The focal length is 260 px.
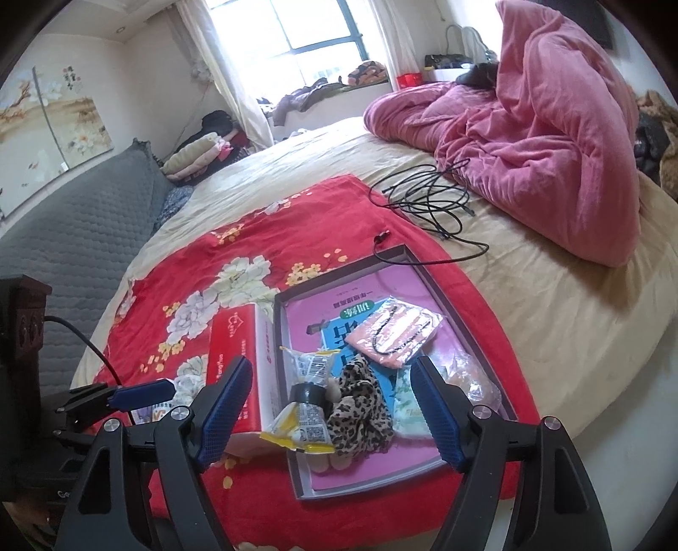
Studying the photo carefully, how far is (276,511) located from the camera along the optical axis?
0.673 feet

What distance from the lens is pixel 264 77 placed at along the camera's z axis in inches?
92.63

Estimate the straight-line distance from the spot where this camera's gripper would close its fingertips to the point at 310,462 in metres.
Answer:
0.172

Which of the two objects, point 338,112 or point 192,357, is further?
point 338,112

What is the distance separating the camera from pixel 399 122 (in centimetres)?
79.3

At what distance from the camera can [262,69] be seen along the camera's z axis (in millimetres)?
2293

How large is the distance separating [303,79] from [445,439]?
3735 millimetres

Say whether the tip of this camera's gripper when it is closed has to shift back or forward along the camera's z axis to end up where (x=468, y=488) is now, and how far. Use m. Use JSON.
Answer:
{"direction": "back", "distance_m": 0.084}

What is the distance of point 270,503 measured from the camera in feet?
0.696

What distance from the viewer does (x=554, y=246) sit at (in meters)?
0.325

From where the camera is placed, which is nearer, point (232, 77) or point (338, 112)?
point (232, 77)

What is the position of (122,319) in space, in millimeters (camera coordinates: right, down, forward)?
(-669, 94, 628)

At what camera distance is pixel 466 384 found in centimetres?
21.1

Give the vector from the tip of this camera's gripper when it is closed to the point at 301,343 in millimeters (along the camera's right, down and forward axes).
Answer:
(-48, 39, 237)

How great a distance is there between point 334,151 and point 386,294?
0.881m

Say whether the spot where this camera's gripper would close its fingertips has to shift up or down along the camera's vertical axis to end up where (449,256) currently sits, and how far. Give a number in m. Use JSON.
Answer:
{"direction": "up", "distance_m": 0.090}

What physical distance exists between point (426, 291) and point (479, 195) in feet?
1.016

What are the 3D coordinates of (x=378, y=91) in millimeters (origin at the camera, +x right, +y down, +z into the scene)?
(512, -2261, 2325)

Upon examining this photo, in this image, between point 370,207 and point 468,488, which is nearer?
point 468,488

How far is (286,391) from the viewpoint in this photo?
1.001 ft

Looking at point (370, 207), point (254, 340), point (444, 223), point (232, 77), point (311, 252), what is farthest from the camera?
point (232, 77)

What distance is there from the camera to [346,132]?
4.126 ft

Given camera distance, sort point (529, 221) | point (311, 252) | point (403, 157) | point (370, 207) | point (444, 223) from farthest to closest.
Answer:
point (403, 157) > point (370, 207) > point (311, 252) > point (444, 223) > point (529, 221)

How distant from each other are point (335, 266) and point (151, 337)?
1.531 ft

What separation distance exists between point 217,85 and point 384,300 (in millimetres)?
2800

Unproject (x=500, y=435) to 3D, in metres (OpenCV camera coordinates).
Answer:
(0.052, 0.046, 0.060)

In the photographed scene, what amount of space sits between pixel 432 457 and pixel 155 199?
1869 mm
